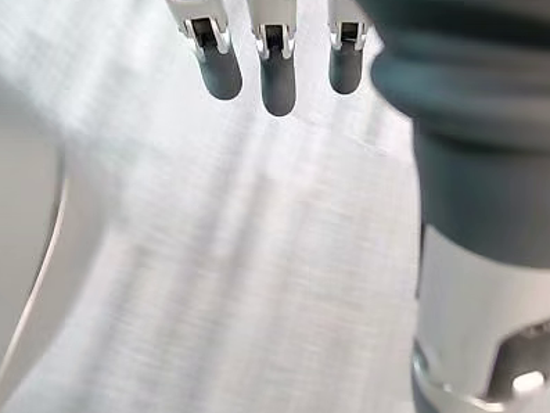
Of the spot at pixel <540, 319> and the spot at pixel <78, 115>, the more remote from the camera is the spot at pixel <78, 115>.
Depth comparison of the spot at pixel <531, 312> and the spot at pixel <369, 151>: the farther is the spot at pixel <369, 151>.
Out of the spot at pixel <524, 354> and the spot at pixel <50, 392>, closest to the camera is the spot at pixel <524, 354>.
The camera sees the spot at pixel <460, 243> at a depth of 6.5 cm.
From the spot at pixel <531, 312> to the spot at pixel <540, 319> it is 0.3 cm.
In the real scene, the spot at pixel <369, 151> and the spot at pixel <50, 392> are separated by 54.4 cm, point to point.
